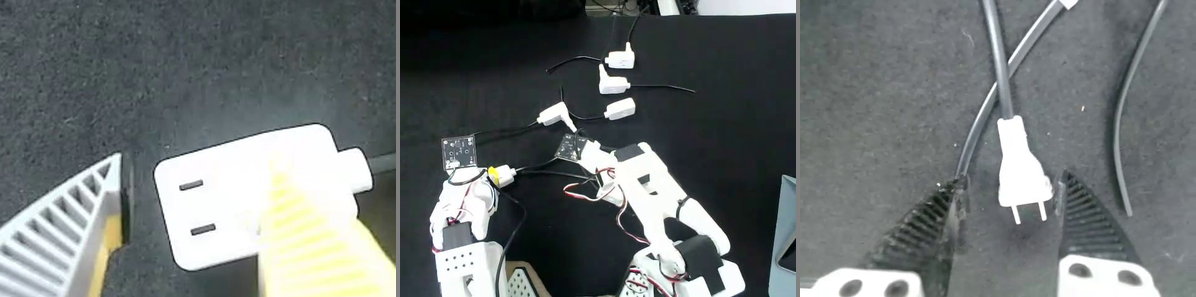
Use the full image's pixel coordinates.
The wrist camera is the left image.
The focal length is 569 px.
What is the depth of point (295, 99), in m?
0.172
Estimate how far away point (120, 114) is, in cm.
17.5
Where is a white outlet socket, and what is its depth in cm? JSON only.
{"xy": [213, 210], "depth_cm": 14.0}
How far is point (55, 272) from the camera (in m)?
0.094
